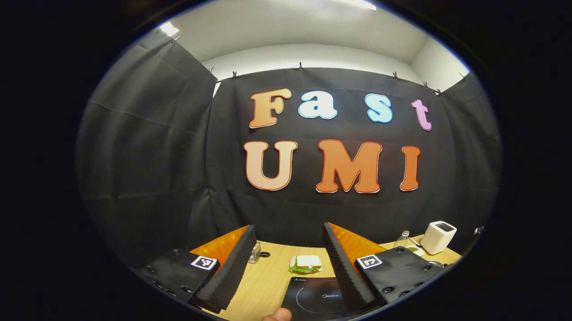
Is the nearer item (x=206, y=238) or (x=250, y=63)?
(x=206, y=238)

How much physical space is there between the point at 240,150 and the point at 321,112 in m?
0.588

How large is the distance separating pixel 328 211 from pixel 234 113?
0.976 meters

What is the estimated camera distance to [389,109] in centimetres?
68.9

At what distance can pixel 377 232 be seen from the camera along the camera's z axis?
0.631 meters

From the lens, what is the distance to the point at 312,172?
769 millimetres

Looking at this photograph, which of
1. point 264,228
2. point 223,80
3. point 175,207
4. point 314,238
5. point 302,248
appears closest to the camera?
point 175,207

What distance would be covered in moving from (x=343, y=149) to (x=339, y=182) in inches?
8.10

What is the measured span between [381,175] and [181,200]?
110.6cm

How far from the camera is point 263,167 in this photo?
0.845m

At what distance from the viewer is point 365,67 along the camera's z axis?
2.696 feet

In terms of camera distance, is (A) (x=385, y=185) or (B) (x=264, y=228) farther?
(B) (x=264, y=228)

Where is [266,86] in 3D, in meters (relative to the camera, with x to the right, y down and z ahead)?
(-0.147, -0.648, 0.931)

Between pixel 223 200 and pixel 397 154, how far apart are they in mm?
1153

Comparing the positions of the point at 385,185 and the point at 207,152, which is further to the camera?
the point at 207,152

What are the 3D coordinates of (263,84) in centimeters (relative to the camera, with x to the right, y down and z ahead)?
(-17.0, -67.6, 93.9)

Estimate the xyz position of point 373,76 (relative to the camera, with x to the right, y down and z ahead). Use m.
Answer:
(0.675, -0.740, 0.743)

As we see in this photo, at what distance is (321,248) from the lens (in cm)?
61.3

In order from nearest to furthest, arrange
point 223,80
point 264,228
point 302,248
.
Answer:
point 302,248, point 264,228, point 223,80

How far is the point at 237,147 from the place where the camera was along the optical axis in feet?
2.986

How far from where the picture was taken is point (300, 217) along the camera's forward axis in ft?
2.485

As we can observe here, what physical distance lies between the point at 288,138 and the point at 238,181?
442mm

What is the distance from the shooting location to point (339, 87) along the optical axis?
79.9cm
